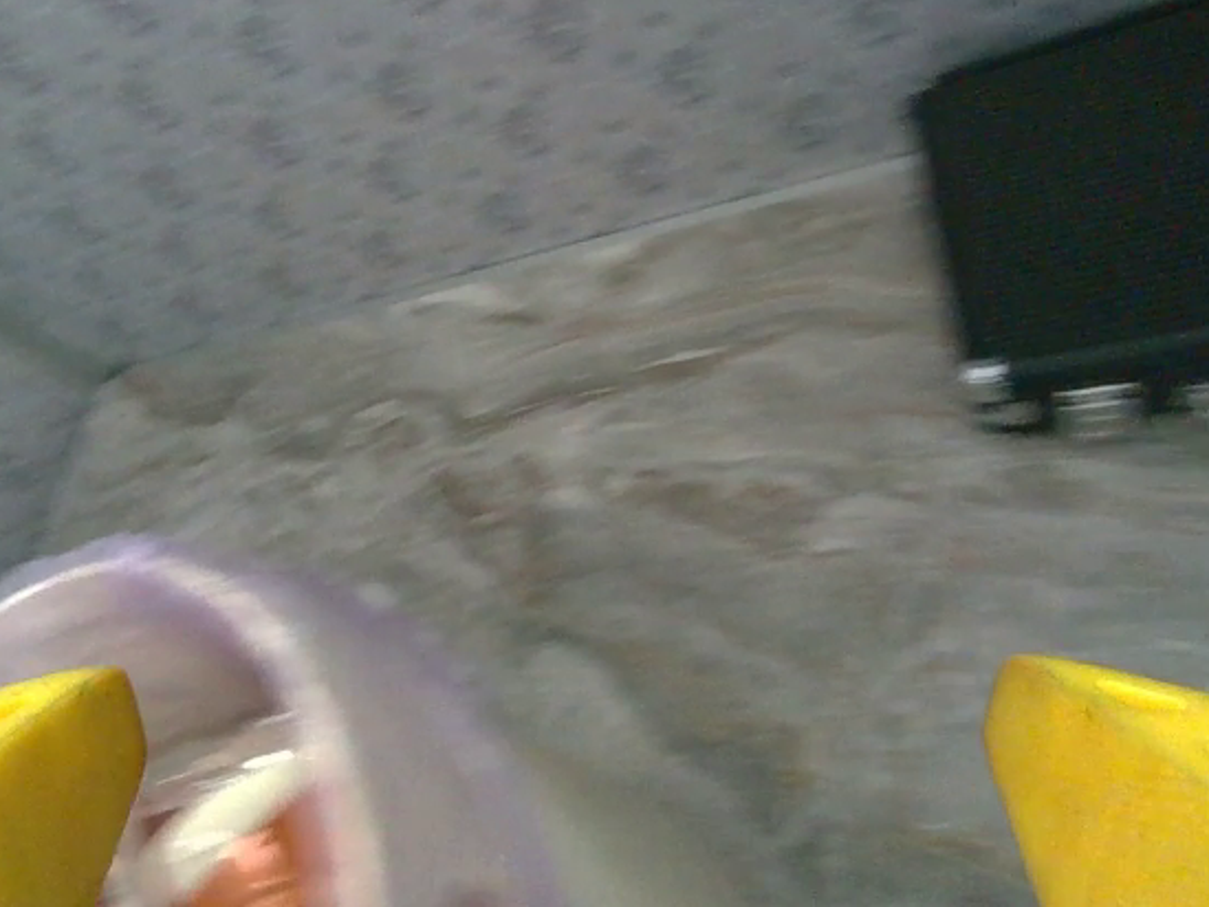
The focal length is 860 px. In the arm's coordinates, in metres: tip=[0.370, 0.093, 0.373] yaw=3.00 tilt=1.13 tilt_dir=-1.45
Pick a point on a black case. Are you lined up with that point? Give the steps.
Black case: pixel (1104, 181)
Going straight down, the gripper lands: below the picture
Error right in the picture ≈ 0.142 m
Error up in the picture ≈ 0.282 m
Picture right, in the arm's axes = (cos(yaw), sin(yaw)) = (cos(3.00), sin(3.00)) = (-0.990, 0.141)
Picture up, in the arm's axes = (-sin(yaw), cos(yaw)) = (-0.141, -0.990)
Move = error right * picture right + error up * picture up = 0.142 * (-0.990, 0.141) + 0.282 * (-0.141, -0.990) = (-0.180, -0.259) m
Goal = tip + move = (0.370, 0.093) + (-0.180, -0.259) = (0.190, -0.166) m
Distance to move = sqrt((-0.180)^2 + (-0.259)^2) = 0.315 m
Lined up (within 0.02 m)? 0.315 >= 0.02, so no
